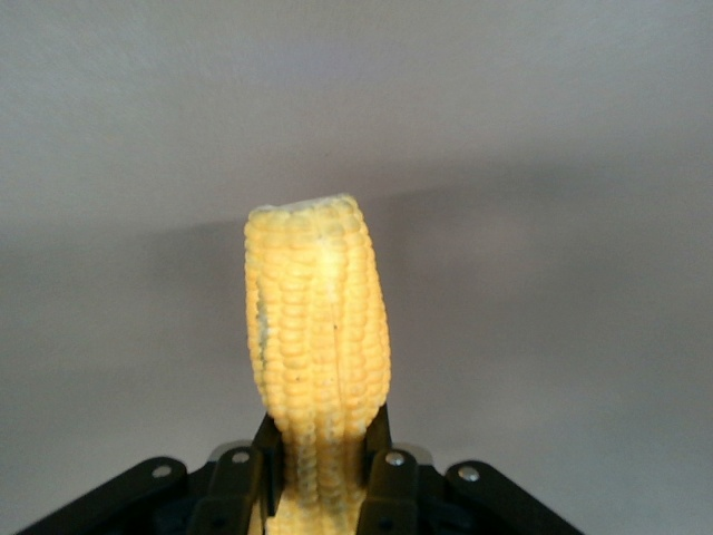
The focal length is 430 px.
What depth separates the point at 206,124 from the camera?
197mm

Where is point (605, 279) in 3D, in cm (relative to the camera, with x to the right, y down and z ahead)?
(13.5, 0.5, 23.5)

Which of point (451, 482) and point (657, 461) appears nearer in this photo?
point (451, 482)

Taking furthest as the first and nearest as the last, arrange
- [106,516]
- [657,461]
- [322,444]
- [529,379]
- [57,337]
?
[657,461] > [529,379] > [57,337] > [322,444] > [106,516]

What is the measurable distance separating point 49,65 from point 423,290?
0.201 m

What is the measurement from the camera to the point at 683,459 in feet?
0.914

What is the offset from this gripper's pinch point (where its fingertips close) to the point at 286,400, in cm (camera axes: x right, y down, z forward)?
(-1.0, -2.2, -4.0)

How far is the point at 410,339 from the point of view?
23.7cm

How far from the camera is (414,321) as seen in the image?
23.4 cm

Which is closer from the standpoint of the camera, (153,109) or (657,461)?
(153,109)

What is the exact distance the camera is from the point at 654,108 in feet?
0.686

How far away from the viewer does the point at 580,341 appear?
246 mm

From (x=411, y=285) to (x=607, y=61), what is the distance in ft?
0.464

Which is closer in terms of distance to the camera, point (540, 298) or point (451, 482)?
point (451, 482)

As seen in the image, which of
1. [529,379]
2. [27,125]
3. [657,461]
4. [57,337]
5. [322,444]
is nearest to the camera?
[322,444]

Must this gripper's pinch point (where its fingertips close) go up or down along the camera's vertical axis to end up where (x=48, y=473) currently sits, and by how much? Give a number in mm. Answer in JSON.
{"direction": "down", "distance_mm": 58}

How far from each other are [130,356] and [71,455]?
7.6cm

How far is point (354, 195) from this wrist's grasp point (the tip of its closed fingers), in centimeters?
10.7

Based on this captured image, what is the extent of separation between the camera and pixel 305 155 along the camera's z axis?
20.4 centimetres

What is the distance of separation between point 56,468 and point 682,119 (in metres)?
0.387

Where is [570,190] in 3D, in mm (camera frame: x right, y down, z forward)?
(108, -40, 218)

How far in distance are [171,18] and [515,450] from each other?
29.5cm

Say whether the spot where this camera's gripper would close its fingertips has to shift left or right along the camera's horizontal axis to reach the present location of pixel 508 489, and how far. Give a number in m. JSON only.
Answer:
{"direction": "right", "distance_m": 0.047}

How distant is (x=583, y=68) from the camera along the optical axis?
0.660 ft

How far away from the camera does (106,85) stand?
18.9 centimetres

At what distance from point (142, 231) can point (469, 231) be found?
0.535 ft

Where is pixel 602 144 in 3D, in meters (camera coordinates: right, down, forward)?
(0.121, -0.062, 0.212)
